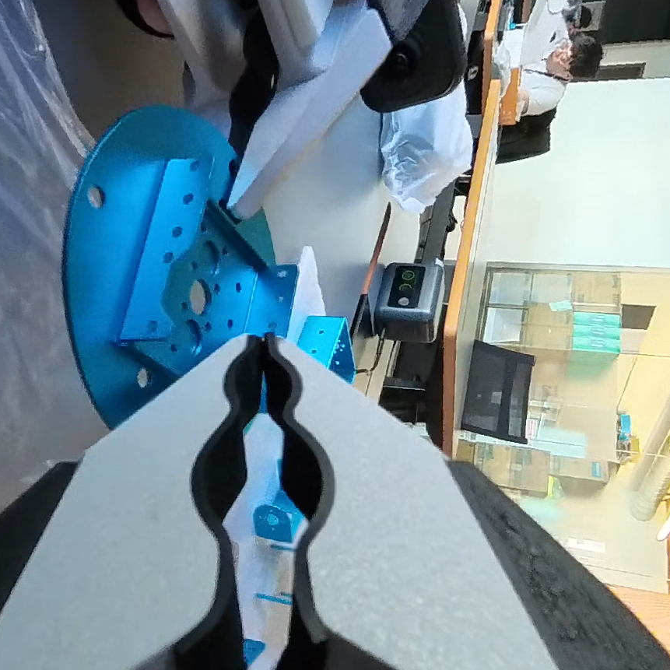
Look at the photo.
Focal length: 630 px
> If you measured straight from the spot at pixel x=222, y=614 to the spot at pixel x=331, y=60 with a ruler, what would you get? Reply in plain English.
~13.9 cm
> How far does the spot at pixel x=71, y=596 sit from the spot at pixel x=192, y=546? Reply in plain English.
approx 1.6 cm
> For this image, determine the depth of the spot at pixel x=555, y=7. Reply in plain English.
It's about 298.0 cm away.
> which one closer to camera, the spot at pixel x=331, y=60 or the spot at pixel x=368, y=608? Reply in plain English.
That would be the spot at pixel x=368, y=608.
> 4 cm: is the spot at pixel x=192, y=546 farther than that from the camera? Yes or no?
yes
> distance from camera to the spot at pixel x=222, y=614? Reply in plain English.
It's 6.7 cm away.
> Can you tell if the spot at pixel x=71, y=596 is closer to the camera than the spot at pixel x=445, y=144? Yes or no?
yes
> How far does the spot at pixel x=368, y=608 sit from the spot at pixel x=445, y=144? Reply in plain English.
roughly 57.4 cm
